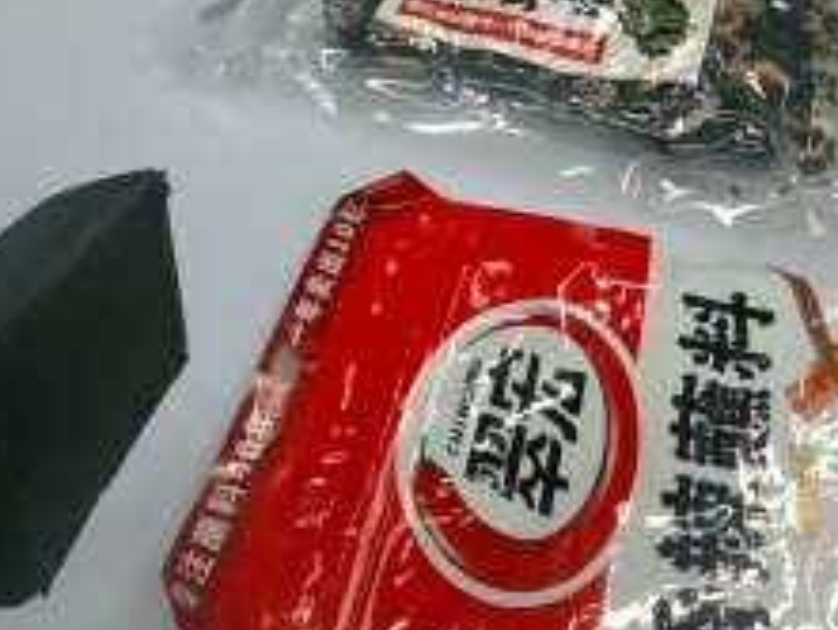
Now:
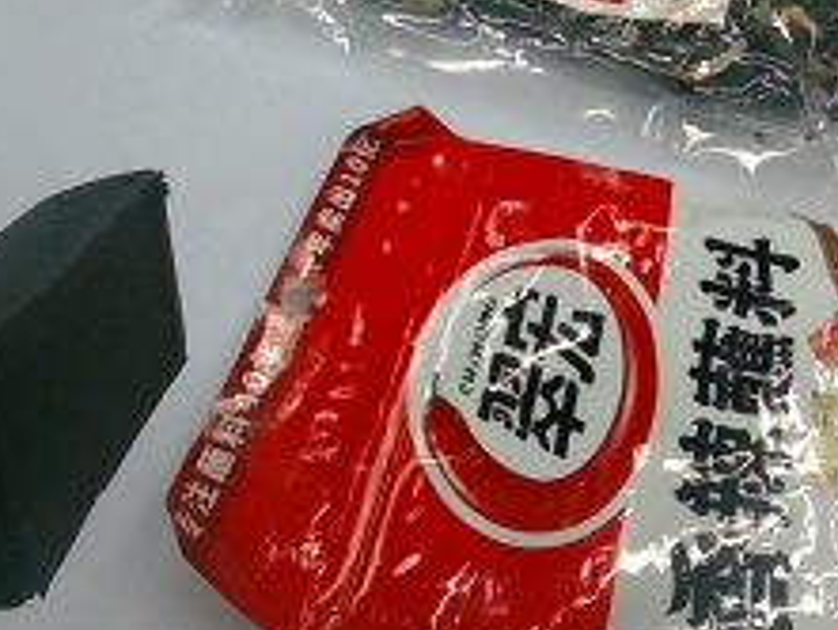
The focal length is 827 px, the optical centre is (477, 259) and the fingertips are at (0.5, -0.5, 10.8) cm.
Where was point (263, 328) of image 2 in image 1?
[255, 396]
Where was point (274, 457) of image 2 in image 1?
[268, 524]
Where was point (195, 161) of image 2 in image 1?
[189, 228]
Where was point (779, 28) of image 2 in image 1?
[751, 84]
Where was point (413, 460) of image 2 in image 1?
[401, 522]
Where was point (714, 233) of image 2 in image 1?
[692, 289]
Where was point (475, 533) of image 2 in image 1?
[463, 594]
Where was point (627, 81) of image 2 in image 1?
[605, 140]
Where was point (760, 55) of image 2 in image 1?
[733, 111]
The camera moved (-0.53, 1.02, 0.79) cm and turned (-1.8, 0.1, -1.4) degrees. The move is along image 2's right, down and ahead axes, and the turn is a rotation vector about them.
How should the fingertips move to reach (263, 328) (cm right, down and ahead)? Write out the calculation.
In image 1: (255, 396)
Lens distortion: small
Without the rotation = (255, 396) rotated by (1.8, -0.1, 1.4) degrees = (252, 364)
Disparity in y = 364 - 328 = 36 px
Pixels from centre = 364 - 259 = 105 px
Depth = (focal length × move down - pixels from centre × move ahead) / disparity = (827 × 1.02 - 105 × 0.79) / 36 = (843.54 - 82.95) / 36 = 760.59 / 36 = 21.1 cm
Right of the camera = (x - centre x) × depth / focal length = (263 - 477) × 21.1 / 827 = -5.5 cm
Down from the camera = (y - centre y) × depth / focal length = (328 - 259) × 21.1 / 827 = 1.8 cm
From the fingertips = (right, down, depth) - fingertips = (-5.5, 1.8, 21.1) - (0.5, -0.5, 10.8) = (-6.0, 2.3, 10.3) cm
Between the fingers? no
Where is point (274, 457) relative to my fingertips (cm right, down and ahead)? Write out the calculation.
In image 1: (268, 524)
Lens distortion: small
Without the rotation = (268, 524) rotated by (1.8, -0.1, 1.4) degrees = (262, 491)
Disparity in y = 491 - 457 = 34 px
Pixels from centre = 491 - 259 = 232 px
Depth = (focal length × move down - pixels from centre × move ahead) / disparity = (827 × 1.02 - 232 × 0.79) / 34 = (843.54 - 183.28) / 34 = 660.26 / 34 = 19.4 cm
Right of the camera = (x - centre x) × depth / focal length = (274 - 477) × 19.4 / 827 = -4.8 cm
Down from the camera = (y - centre y) × depth / focal length = (457 - 259) × 19.4 / 827 = 4.6 cm
From the fingertips = (right, down, depth) - fingertips = (-4.8, 4.6, 19.4) - (0.5, -0.5, 10.8) = (-5.3, 5.1, 8.6) cm
Between the fingers? no
